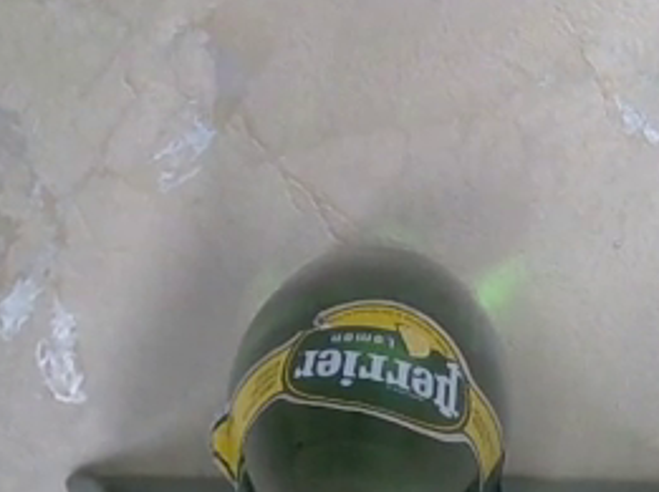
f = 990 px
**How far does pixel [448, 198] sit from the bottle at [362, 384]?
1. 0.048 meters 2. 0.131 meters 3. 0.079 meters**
2

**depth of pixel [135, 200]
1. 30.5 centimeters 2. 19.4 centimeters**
1

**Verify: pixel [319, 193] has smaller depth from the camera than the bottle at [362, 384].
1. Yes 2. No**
2

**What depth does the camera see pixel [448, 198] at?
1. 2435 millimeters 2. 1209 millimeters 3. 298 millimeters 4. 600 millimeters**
3

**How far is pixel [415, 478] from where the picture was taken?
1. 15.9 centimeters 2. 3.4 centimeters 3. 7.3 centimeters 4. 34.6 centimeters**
1

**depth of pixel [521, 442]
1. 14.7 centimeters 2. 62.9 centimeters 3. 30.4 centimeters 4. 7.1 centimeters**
3

